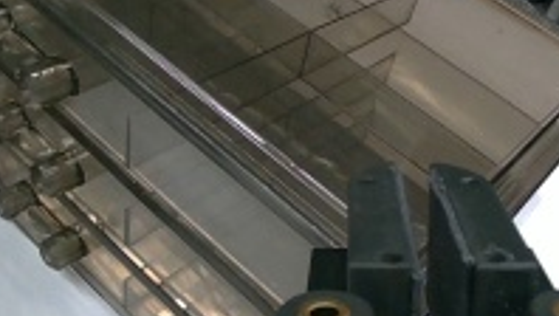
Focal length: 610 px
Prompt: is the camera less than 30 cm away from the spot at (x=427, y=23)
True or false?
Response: True.

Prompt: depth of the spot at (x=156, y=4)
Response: 21.3 cm.

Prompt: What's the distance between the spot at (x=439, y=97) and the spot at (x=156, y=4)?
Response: 10.7 cm.

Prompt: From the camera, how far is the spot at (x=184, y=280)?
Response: 16.4 cm.

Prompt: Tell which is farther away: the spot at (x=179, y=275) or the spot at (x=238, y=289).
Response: The spot at (x=179, y=275).

